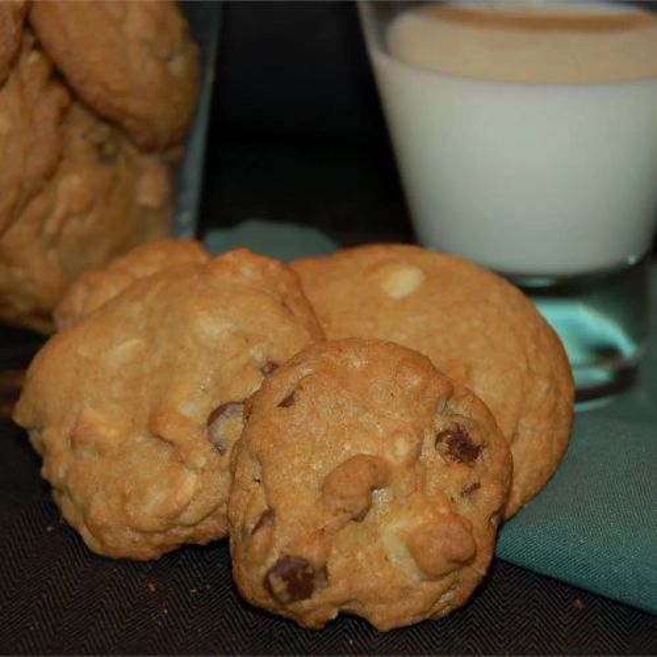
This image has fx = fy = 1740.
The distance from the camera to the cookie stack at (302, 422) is 13.8 inches.
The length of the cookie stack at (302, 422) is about 4.6 inches.
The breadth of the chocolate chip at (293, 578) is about 0.5 inches.
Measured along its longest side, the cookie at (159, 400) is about 2.8 inches.
